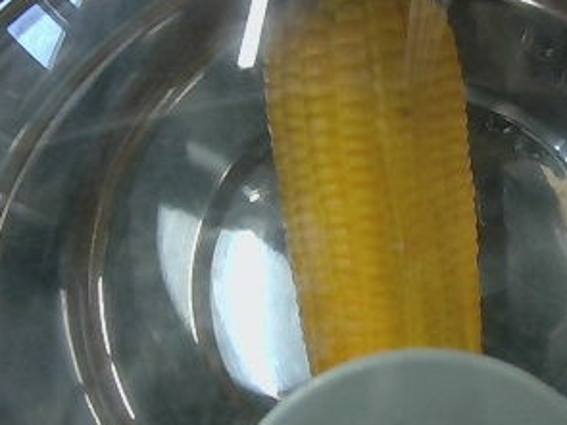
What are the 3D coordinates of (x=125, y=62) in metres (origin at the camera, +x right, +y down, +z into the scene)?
(-0.034, -0.033, 0.198)

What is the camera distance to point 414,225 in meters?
0.22

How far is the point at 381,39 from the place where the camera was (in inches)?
8.09

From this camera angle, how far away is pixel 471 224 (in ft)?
0.74

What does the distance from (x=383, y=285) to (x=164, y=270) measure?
79mm

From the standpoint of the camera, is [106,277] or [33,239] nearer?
[33,239]

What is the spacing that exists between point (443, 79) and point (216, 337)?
0.385 ft

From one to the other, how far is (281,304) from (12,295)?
0.09 meters

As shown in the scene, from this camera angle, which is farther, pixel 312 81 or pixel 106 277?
pixel 106 277

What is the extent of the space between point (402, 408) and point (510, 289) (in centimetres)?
13.6

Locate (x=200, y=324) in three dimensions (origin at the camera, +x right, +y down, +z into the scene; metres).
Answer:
(-0.025, 0.035, 0.281)

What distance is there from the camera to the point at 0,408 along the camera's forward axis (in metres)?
0.22

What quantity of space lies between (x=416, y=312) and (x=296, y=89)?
0.06 metres

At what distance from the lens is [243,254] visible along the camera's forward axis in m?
0.28

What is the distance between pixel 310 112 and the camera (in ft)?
0.70

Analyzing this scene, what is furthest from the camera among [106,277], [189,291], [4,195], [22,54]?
[189,291]

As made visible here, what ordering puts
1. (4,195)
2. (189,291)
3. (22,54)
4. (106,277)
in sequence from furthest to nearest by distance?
(189,291) > (106,277) > (4,195) > (22,54)

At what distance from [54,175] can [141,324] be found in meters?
0.07

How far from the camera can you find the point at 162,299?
0.27 meters

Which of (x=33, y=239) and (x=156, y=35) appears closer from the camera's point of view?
(x=156, y=35)

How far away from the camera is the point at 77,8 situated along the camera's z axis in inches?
7.03

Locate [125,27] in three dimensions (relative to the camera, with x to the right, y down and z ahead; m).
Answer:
(-0.033, -0.039, 0.188)

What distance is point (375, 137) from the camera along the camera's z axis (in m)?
0.21
